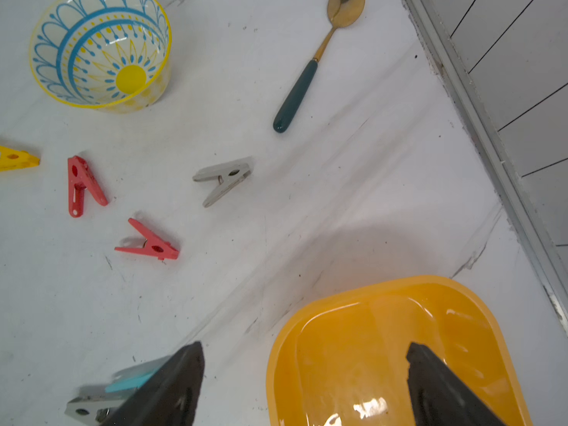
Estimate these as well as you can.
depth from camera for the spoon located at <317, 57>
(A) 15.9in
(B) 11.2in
B
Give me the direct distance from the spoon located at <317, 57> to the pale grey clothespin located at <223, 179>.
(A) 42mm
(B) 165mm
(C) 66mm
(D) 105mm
B
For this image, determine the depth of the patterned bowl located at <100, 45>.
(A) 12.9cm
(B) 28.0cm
B
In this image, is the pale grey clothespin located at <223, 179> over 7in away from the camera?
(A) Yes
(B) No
A
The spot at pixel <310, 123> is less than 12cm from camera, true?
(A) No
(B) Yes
A
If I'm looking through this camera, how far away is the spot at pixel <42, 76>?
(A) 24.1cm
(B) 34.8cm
A
